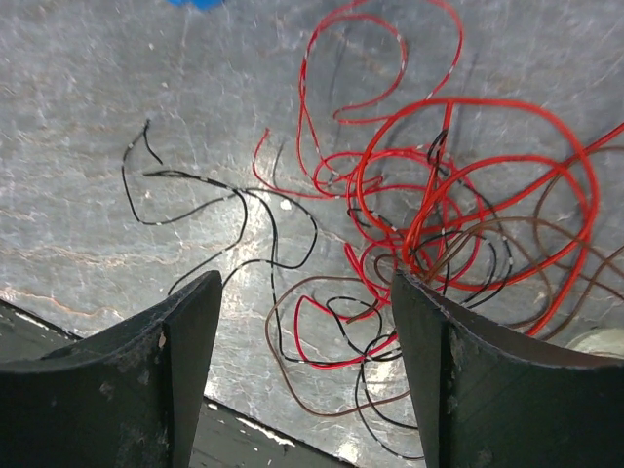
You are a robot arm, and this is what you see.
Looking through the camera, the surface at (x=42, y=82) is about 266mm away.
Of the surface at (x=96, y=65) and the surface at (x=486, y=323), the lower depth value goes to the surface at (x=486, y=323).
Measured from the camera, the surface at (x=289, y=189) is 237mm away.
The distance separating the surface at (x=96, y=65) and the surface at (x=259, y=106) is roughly 121mm.
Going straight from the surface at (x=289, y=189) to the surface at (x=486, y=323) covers 163mm.
